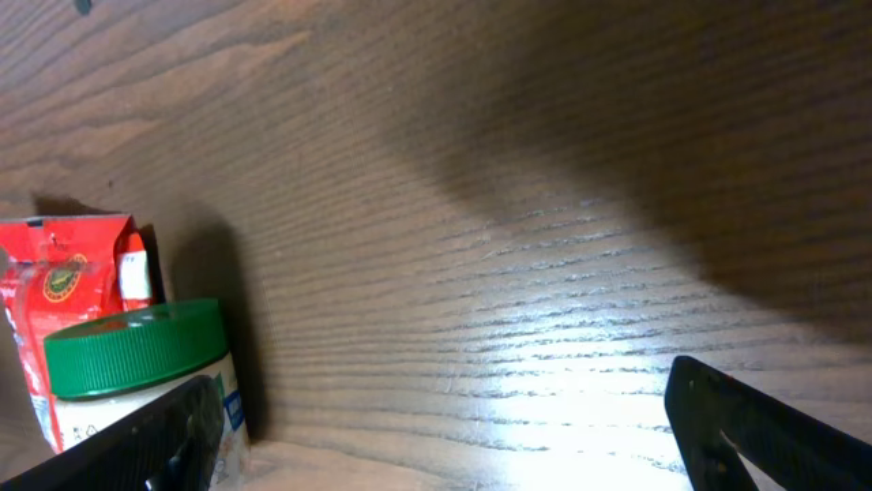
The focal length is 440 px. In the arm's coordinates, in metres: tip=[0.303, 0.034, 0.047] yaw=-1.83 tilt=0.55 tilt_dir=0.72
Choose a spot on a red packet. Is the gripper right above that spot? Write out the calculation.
Red packet: pixel (74, 280)
Going straight down, the gripper lands at: (514, 326)
Error right in the image ≈ -0.231 m
Error up in the image ≈ -0.004 m
Image right, in the arm's axes = (cos(yaw), sin(yaw)) = (cos(-1.83), sin(-1.83)) = (-0.256, -0.967)
Image up, in the arm's axes = (-sin(yaw), cos(yaw)) = (0.967, -0.256)
Move = error right · image right + error up · image up = -0.231 · (-0.256, -0.967) + (-0.004) · (0.967, -0.256) = (0.055, 0.224) m
Goal = tip + move = (0.303, 0.034) + (0.055, 0.224) = (0.358, 0.258) m
Distance to move = √(0.055² + 0.224²) = 0.231 m
Lined up (within 0.02 m)? 0.231 ≥ 0.02, so no
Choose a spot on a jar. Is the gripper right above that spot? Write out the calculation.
Jar: pixel (126, 356)
Going straight down, the gripper lands at: (514, 326)
Error right in the image ≈ -0.137 m
Error up in the image ≈ -0.020 m
Image right, in the arm's axes = (cos(yaw), sin(yaw)) = (cos(-1.83), sin(-1.83)) = (-0.256, -0.967)
Image up, in the arm's axes = (-sin(yaw), cos(yaw)) = (0.967, -0.256)
Move = error right · image right + error up · image up = -0.137 · (-0.256, -0.967) + (-0.020) · (0.967, -0.256) = (0.016, 0.138) m
Goal = tip + move = (0.303, 0.034) + (0.016, 0.138) = (0.319, 0.172) m
Distance to move = √(0.016² + 0.138²) = 0.139 m
Lined up (within 0.02 m)? 0.139 ≥ 0.02, so no
